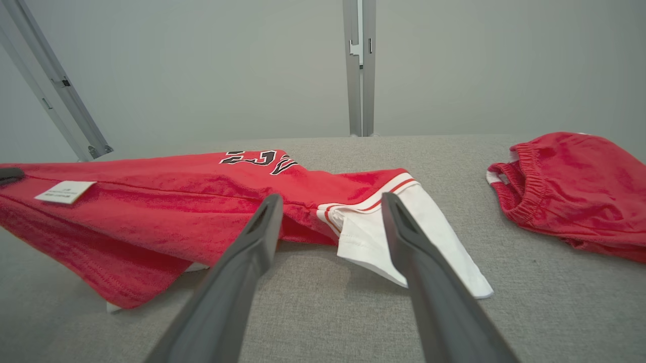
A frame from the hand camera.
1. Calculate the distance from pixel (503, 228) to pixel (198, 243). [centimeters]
29.2 centimeters
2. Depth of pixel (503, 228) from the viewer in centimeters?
25.3 centimeters
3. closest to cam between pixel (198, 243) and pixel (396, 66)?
pixel (198, 243)
